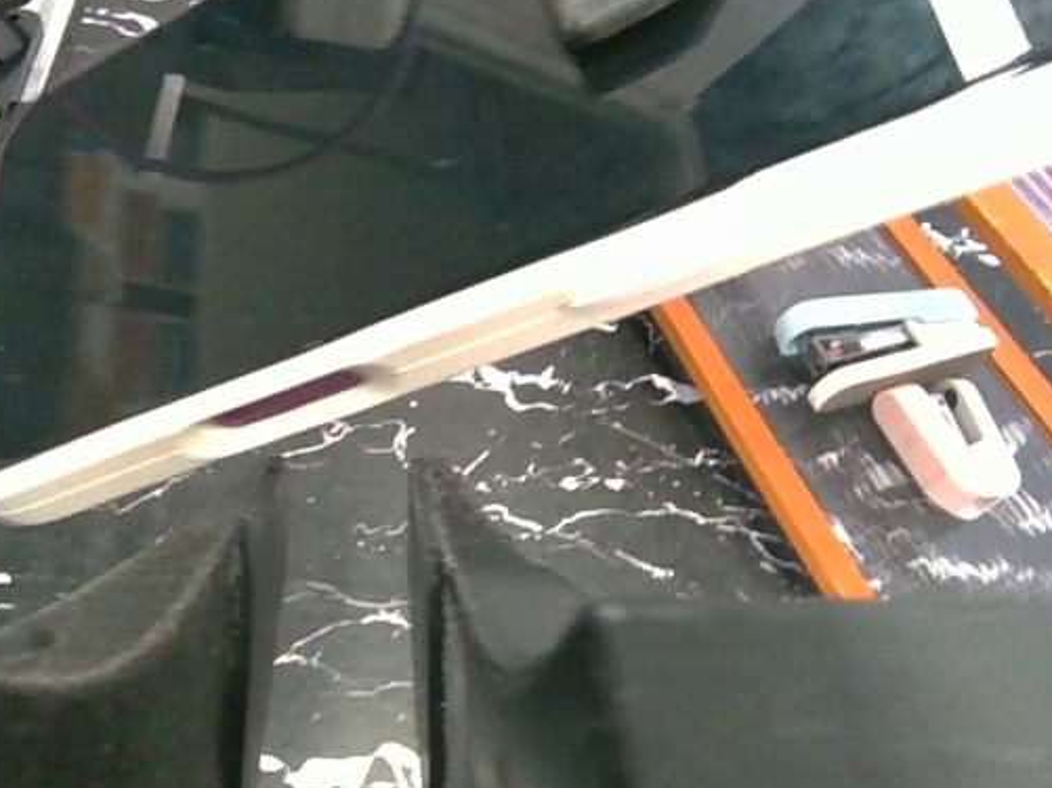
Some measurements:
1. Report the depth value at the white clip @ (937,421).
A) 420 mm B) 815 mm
A
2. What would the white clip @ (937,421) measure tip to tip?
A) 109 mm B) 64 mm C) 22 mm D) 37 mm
B
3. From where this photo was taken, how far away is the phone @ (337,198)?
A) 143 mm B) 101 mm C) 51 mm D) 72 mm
B
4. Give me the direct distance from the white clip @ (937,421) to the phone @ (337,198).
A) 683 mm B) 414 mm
B
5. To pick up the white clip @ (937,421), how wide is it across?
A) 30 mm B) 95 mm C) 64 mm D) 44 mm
D
